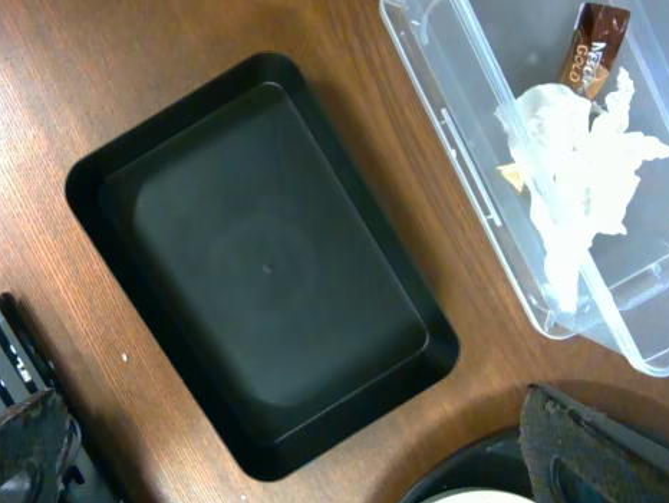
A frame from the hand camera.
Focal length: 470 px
Horizontally, the gripper falls on this side of the shallow black tray at 228,213 in the photo: right
Compared with the brown wrapper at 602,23, the jaws are further to the left in the image.
The brown wrapper is the target; the vertical direction the shallow black tray at 228,213 needs to travel in the image is up.
